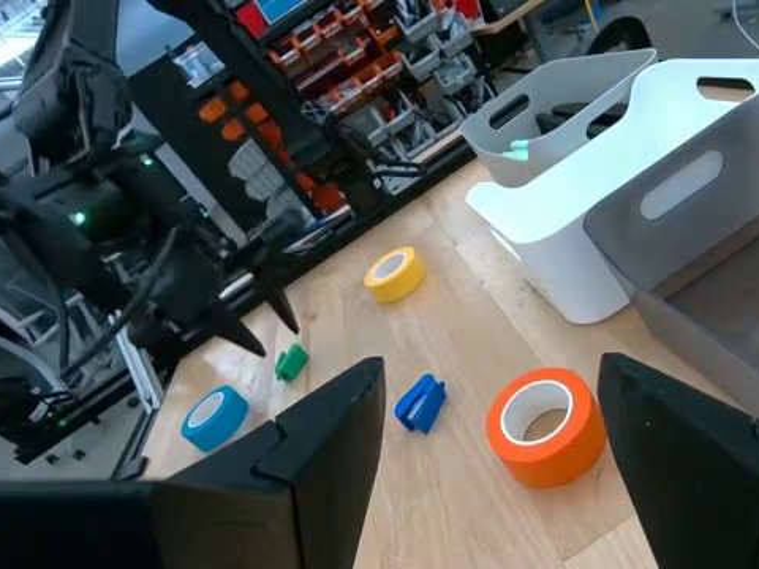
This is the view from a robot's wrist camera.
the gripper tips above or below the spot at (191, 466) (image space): above
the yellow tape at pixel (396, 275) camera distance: 51 cm
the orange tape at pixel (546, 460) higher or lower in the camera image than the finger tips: lower
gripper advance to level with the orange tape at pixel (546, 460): 11 cm
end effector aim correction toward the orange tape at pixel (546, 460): right 4 cm, down 11 cm
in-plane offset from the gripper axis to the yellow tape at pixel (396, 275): left 6 cm, down 11 cm
